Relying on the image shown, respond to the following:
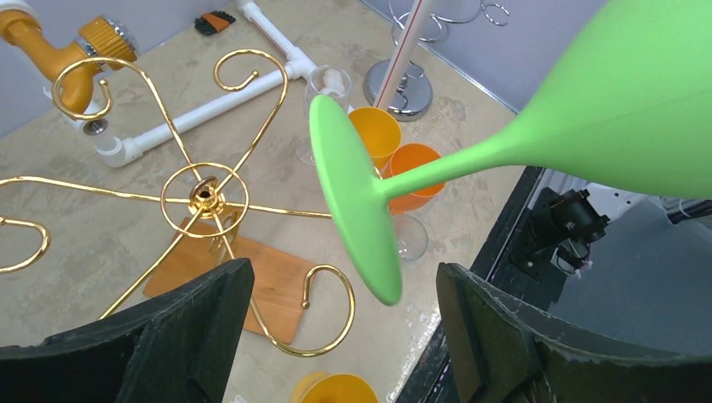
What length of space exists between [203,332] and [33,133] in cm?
65.1

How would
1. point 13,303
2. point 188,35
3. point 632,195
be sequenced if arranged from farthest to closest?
1. point 188,35
2. point 632,195
3. point 13,303

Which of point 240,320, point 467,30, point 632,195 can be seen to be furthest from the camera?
point 467,30

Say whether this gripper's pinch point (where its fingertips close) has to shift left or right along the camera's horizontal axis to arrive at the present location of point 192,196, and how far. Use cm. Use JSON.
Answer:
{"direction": "left", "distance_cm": 10.3}

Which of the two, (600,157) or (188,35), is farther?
(188,35)

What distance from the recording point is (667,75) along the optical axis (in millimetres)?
88

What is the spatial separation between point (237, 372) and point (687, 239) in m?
0.94

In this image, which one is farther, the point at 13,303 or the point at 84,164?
the point at 84,164

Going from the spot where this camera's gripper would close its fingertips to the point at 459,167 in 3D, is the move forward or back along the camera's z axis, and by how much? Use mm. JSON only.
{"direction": "back", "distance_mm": 35}

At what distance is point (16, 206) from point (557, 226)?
837 millimetres

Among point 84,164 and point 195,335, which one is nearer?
point 195,335

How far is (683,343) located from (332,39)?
0.91 meters

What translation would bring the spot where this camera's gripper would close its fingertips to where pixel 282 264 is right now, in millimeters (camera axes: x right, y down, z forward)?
(-109, 68, 390)

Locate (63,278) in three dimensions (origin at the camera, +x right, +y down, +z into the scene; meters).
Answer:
(-0.399, 0.101, 0.481)

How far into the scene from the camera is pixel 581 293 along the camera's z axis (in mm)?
662

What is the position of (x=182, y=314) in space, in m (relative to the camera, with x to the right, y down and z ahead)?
(-0.045, 0.028, 0.091)

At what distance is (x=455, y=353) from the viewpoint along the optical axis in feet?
0.39

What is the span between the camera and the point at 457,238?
2.139ft

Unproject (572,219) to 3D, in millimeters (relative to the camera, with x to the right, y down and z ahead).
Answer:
(349, 28, 592)

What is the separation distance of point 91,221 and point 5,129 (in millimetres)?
192

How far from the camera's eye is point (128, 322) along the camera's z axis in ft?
0.27

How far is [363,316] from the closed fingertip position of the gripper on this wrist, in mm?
436

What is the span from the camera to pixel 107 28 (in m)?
0.29

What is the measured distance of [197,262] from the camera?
1.677 ft

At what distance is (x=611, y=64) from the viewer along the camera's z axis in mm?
96

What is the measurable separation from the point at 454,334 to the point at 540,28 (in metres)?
0.78

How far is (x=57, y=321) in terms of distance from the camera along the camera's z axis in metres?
0.46
